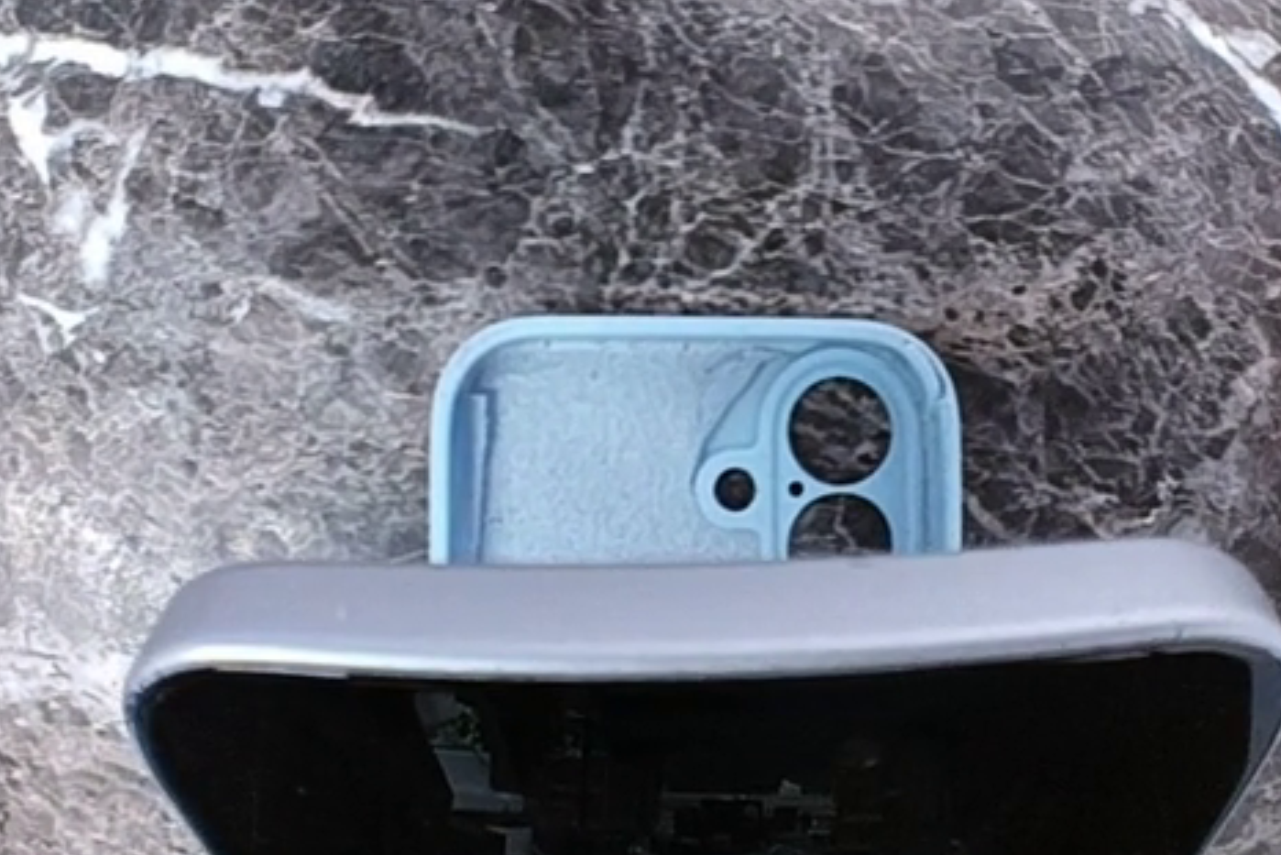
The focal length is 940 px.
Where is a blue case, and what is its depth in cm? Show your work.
Position in the image: (592, 438)
Edge pixels: (432, 439), (960, 439)
Span in the image = 960 - 432 = 528 px
Actual span ~ 8.0 cm
Distance from the camera = focal length * actual span / span in the image = 940 * 8.0 / 528 = 14.2 cm
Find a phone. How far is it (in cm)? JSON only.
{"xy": [661, 707], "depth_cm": 4.6}
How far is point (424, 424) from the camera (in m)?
0.139
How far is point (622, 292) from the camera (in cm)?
14.3
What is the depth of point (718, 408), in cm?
14.1
